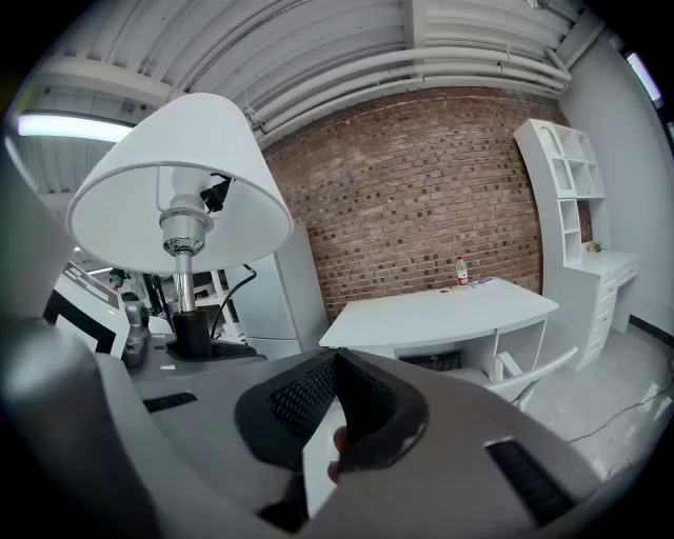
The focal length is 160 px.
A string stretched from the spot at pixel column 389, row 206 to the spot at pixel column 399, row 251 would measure 36.7 cm.
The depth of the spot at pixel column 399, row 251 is 122.9 cm.
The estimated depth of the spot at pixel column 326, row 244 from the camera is 140.9 cm.
